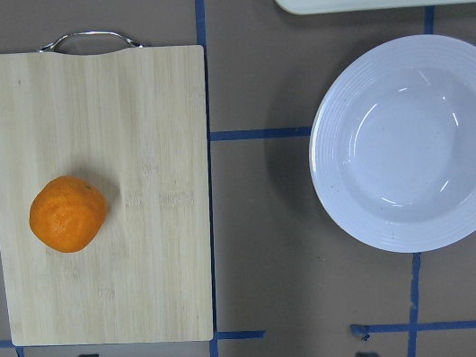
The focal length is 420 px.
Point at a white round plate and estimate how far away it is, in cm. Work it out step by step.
Position in the image: (399, 141)
Edges: (392, 40), (392, 251)
Apparent span = 251 - 40 = 211 px
True span ≈ 22.0 cm
Depth = focal length * true span / apparent span = 420 * 22.0 / 211 = 43.8 cm
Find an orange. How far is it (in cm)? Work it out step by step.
Position in the image: (68, 214)
Edges: (44, 243), (91, 184)
Apparent span = sqrt((91 - 44)^2 + (243 - 184)^2) = 75 px
True span ≈ 7.5 cm
Depth = focal length * true span / apparent span = 420 * 7.5 / 75 = 42.0 cm
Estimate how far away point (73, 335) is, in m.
0.50
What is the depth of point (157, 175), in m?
0.46
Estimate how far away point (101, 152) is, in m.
0.46
